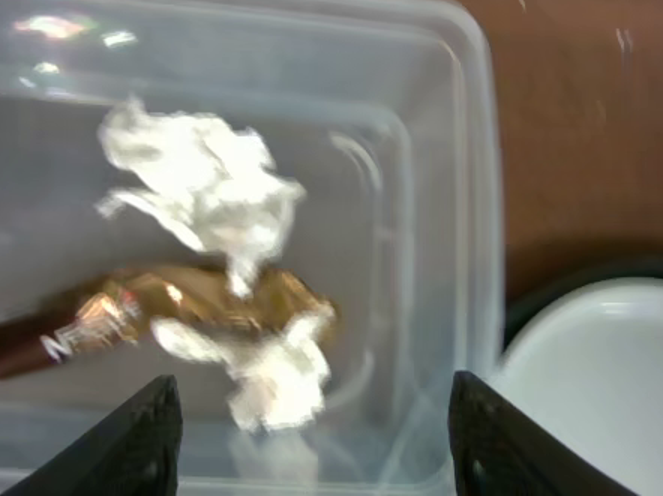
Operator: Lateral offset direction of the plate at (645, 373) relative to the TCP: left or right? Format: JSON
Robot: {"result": "right"}
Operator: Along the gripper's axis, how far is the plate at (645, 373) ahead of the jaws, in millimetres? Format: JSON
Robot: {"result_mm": 133}
